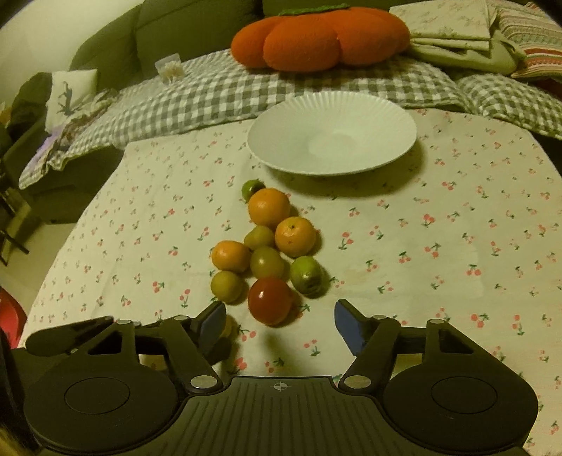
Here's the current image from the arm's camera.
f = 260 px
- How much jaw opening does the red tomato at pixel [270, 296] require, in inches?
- Just about 1.3 in.
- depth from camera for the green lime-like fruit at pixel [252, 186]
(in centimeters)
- Looks like 26.9 cm.
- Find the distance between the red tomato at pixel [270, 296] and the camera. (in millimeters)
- About 186 mm.
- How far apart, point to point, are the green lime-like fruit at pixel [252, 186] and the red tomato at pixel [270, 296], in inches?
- roughly 5.1 in
